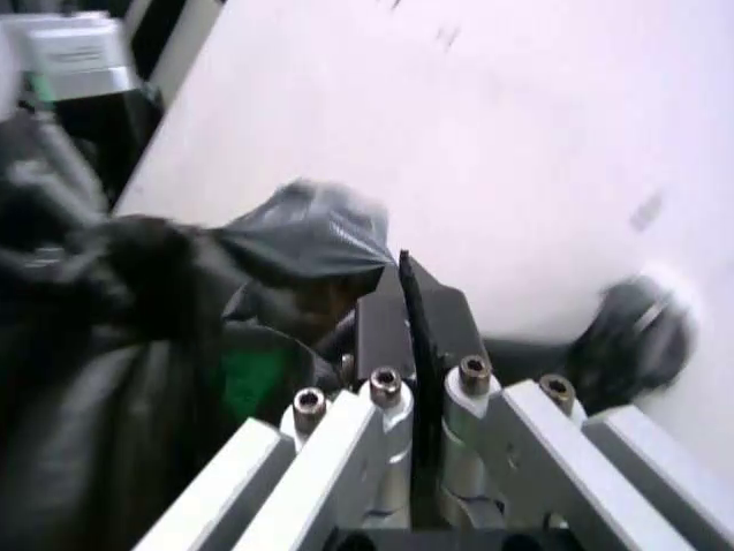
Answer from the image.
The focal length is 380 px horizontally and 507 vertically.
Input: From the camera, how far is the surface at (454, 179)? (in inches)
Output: 18.1 inches
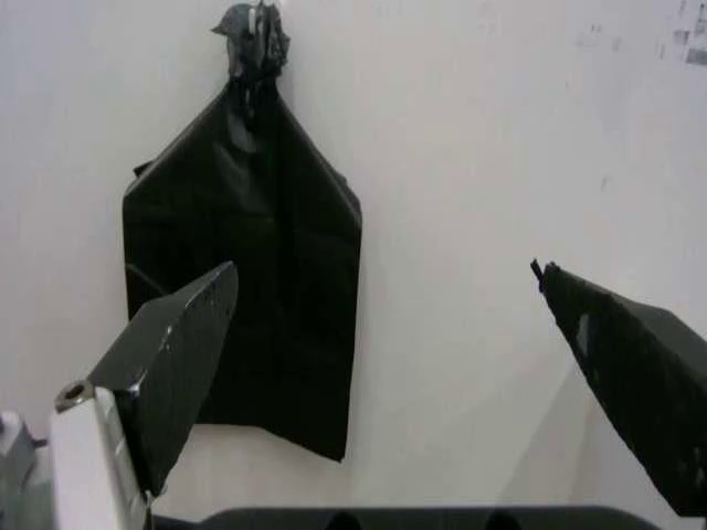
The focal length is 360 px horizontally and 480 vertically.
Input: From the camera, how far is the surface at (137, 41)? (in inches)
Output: 18.0 inches
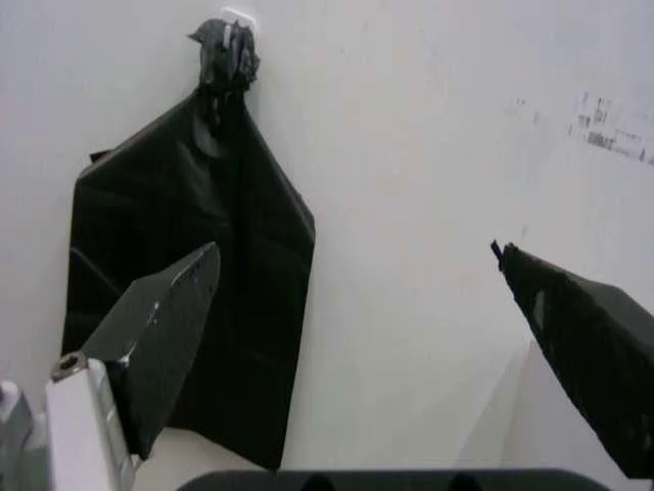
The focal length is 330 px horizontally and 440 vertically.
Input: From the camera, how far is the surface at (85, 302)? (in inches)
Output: 16.9 inches
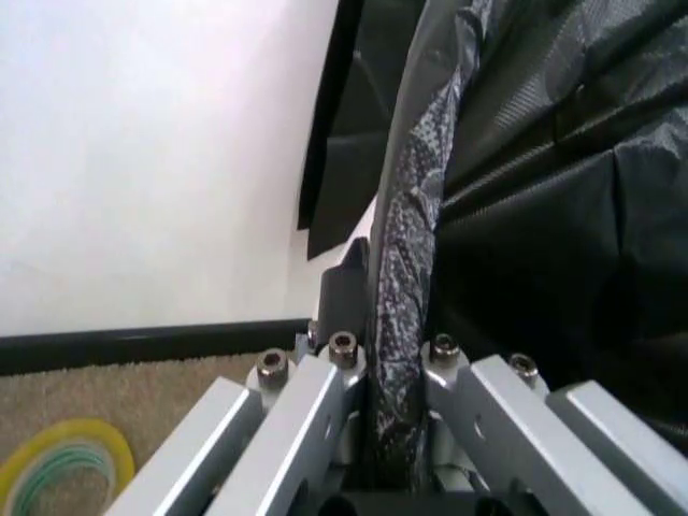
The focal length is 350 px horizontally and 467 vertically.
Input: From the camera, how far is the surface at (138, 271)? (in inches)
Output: 15.6 inches
